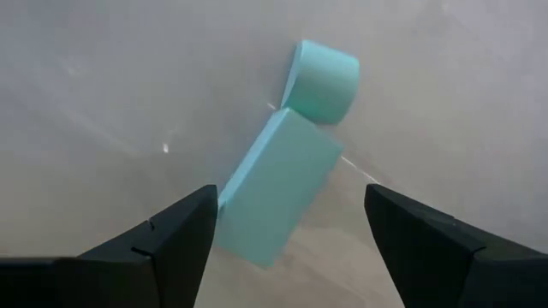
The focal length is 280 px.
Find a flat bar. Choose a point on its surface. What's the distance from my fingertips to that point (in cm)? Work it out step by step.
Where the fingertips would meet: at (299, 199), depth ≈ 10.9 cm
Flat bar: at (274, 192), depth ≈ 12.6 cm
Ahead = object depth − fingertip depth = 12.6 − 10.9 = 1.7 cm
Right of the fingertips ≈ -1.0 cm
Down from the fingertips ≈ 0.0 cm
Distance = √(ahead² + right² + down²) = √(1.7² + (-1.0)² + 0.0²) = 2.0 cm
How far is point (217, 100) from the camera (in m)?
0.149
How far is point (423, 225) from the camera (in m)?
0.077
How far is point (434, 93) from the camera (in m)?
0.166
